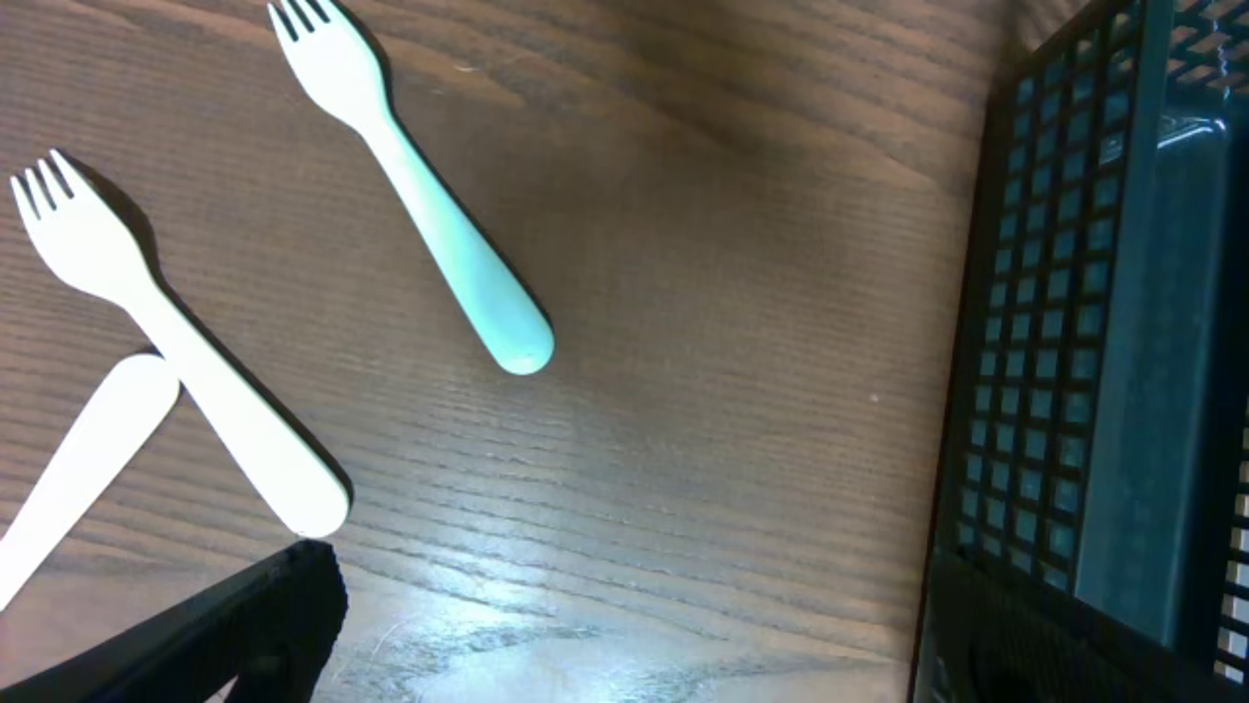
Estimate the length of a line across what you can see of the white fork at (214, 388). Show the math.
Actual size ≈ 15.7 cm
Endpoints: (26, 177), (336, 526)
Size in pixels = √((336 − 26)² + (526 − 177)²) = 467 px
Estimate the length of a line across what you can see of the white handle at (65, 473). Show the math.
Actual size ≈ 1.9 cm
Endpoints: (49, 461), (96, 496)
Size in pixels = √((96 − 49)² + (496 − 461)²) = 59 px
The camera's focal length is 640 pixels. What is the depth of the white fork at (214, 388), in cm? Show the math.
Depth = focal length × actual size ÷ size in pixels = 640 × 15.7 ÷ 467 = 21.5 cm
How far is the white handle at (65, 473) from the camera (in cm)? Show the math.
Depth = focal length × actual size ÷ size in pixels = 640 × 1.9 ÷ 59 = 20.6 cm
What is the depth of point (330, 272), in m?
0.223
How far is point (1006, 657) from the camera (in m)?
0.076
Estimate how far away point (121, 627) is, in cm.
21.5
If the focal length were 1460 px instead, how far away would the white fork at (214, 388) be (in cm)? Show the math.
Depth = focal length × actual size ÷ size in pixels = 1460 × 15.7 ÷ 467 = 49.1 cm
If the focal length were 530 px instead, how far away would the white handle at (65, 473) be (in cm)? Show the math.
Depth = focal length × actual size ÷ size in pixels = 530 × 1.9 ÷ 59 = 17.1 cm
